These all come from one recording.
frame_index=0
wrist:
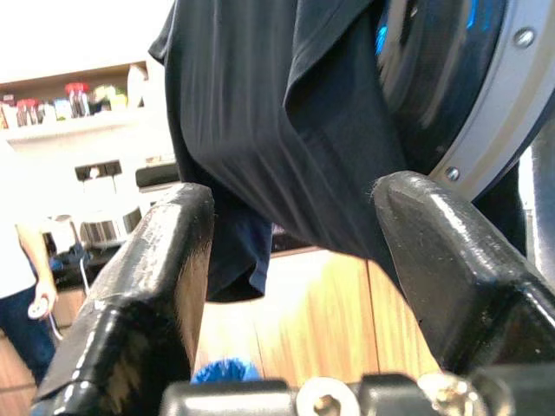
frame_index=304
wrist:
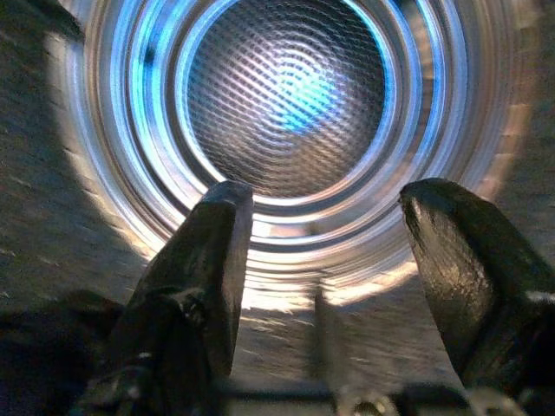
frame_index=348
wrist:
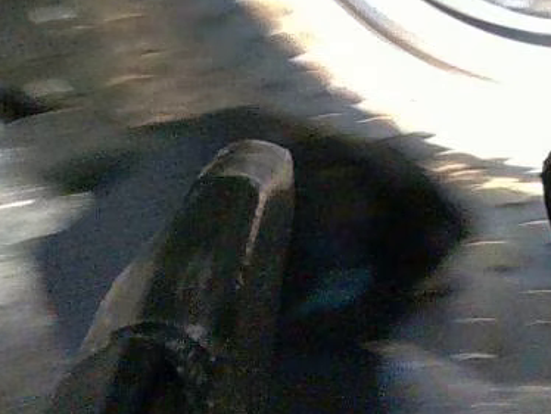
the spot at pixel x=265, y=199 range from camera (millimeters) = 75
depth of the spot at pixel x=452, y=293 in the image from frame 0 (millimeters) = 65
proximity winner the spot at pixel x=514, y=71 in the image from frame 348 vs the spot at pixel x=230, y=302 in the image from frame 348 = spot at pixel x=230, y=302 in the image from frame 348
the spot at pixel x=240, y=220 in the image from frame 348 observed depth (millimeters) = 70
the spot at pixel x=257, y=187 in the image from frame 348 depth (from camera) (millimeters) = 75
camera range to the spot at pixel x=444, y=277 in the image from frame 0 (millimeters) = 67
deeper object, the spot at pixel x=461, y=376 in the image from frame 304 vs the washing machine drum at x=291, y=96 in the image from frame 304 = washing machine drum at x=291, y=96 in the image from frame 304
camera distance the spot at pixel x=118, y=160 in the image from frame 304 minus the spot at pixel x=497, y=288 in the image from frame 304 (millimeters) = 429
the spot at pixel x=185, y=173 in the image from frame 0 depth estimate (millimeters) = 410
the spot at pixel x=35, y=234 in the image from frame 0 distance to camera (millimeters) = 1107
